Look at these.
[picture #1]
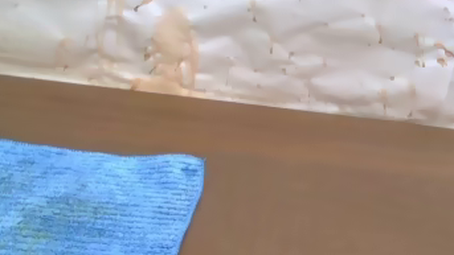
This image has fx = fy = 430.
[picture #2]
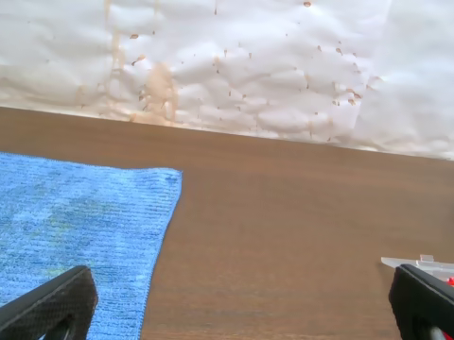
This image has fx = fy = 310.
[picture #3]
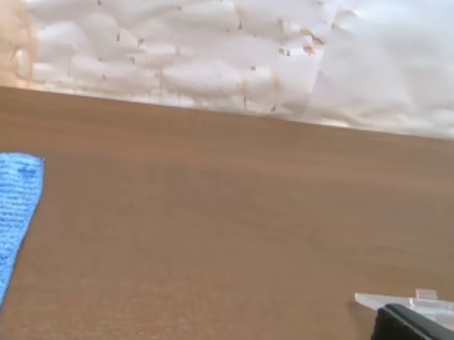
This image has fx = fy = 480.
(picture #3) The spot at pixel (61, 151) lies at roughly 46 cm from the camera.
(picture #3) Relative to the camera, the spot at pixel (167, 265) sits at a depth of 36 cm.
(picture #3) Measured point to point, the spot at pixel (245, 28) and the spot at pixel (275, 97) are 10 cm apart.
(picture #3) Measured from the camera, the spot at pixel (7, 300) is 29 cm away.
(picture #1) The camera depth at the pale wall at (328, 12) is 56 cm.
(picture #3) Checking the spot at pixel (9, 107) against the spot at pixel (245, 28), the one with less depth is the spot at pixel (9, 107).
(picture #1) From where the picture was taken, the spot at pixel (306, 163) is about 48 cm away.
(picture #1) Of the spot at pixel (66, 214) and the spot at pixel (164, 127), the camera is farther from the spot at pixel (164, 127).
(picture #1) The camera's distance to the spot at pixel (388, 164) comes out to 49 cm.
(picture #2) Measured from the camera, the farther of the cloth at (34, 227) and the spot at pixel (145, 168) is the spot at pixel (145, 168).
